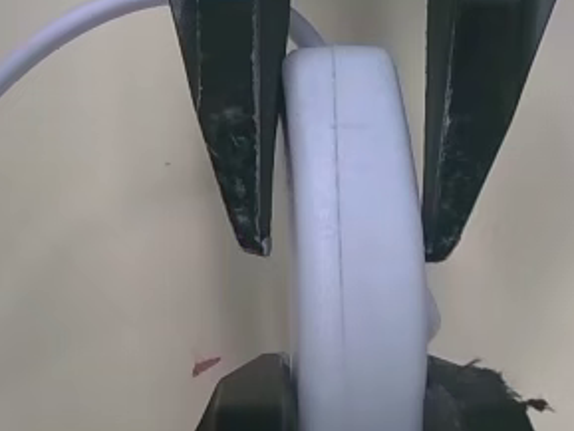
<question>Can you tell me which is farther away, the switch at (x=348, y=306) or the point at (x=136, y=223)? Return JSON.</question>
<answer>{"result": "point at (x=136, y=223)"}</answer>
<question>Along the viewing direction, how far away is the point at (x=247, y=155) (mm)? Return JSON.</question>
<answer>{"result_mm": 86}</answer>
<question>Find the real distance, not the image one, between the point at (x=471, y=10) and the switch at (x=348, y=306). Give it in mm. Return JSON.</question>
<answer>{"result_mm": 34}</answer>
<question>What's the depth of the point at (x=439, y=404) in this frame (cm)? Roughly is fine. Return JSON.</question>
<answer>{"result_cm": 7}</answer>
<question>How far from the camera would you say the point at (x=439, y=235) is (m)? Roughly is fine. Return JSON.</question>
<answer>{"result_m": 0.09}</answer>
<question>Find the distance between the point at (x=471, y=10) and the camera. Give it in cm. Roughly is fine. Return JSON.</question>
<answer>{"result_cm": 8}</answer>
